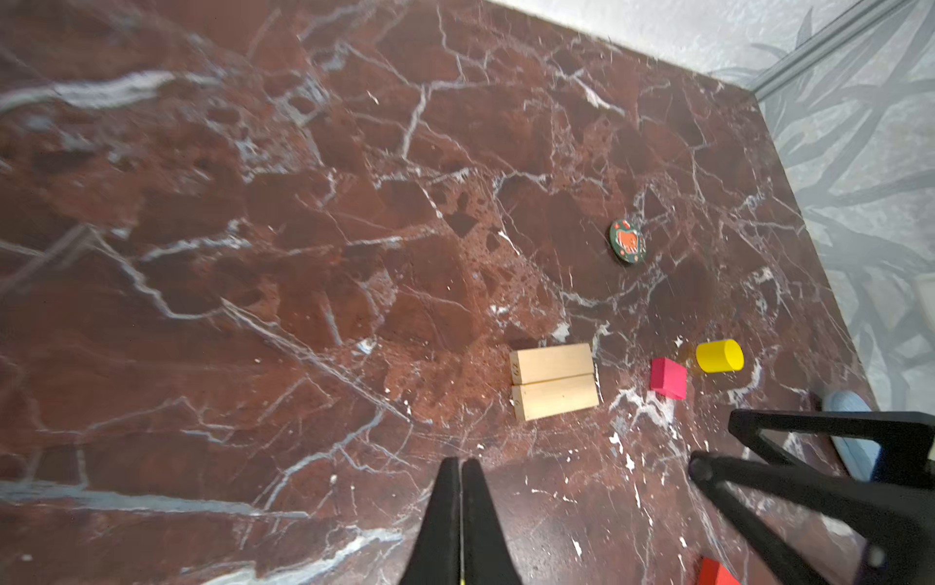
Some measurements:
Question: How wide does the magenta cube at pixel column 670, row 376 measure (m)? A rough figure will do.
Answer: 0.04 m.

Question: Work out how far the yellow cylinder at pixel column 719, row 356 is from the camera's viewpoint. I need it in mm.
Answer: 344 mm.

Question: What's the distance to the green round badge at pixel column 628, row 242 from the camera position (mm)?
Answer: 358 mm.

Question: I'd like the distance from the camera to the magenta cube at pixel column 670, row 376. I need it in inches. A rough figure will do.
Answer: 13 in.

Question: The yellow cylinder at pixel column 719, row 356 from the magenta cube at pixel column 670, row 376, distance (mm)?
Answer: 71 mm.

